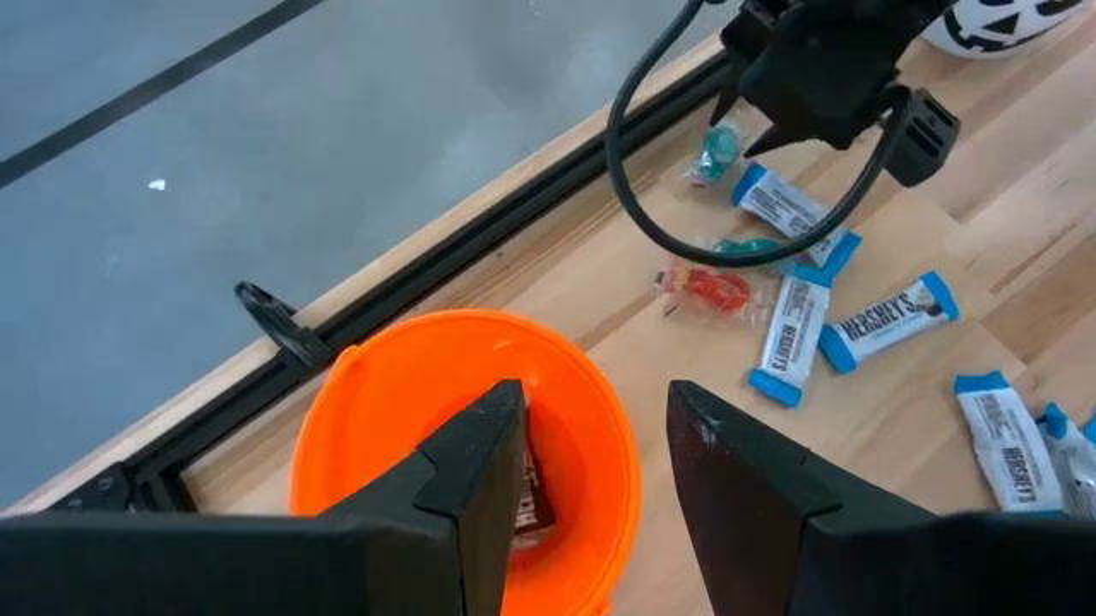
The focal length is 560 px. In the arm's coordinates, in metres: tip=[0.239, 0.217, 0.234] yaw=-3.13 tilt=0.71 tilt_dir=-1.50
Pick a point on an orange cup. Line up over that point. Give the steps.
Orange cup: at (403, 394)
Where the gripper would land: (593, 470)
Gap right in the image ≈ -0.092 m
Gap up in the image ≈ 0.036 m
Image right, in the arm's axes = (cos(yaw), sin(yaw)) = (cos(-3.13), sin(-3.13)) = (-1.000, -0.012)
Image up, in the arm's axes = (-sin(yaw), cos(yaw)) = (0.012, -1.000)
Move = gap right × image right + gap up × image up = -0.092 × (-1.000, -0.012) + 0.036 × (0.012, -1.000) = (0.092, -0.035) m
New position = tip + move = (0.239, 0.217) + (0.092, -0.035) = (0.331, 0.182) m
Length of the move = √(0.092² + (-0.035)²) = 0.098 m
Lined up to begin with (within 0.02 m)? 0.098 ≥ 0.02, so no
